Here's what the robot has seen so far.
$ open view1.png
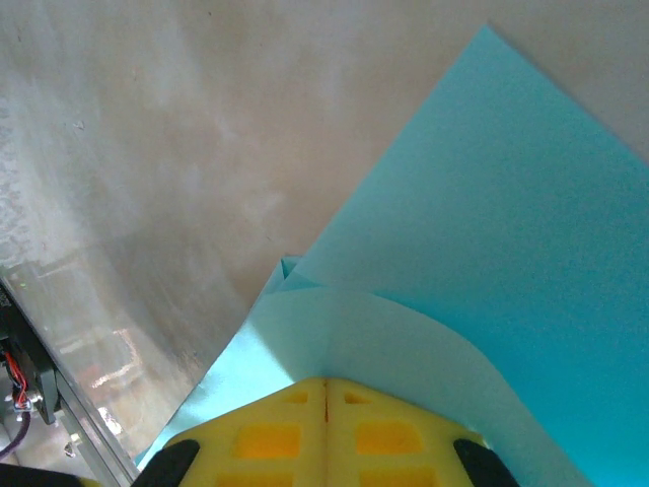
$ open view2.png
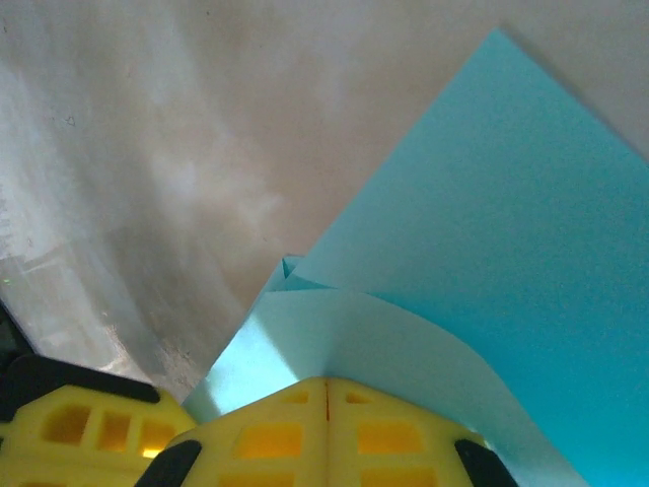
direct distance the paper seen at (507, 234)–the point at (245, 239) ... 61 millimeters
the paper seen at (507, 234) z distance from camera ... 60 millimeters
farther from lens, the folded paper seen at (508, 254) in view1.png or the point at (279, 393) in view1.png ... The point at (279, 393) in view1.png
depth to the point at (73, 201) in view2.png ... 163 millimeters
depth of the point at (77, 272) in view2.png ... 182 millimeters
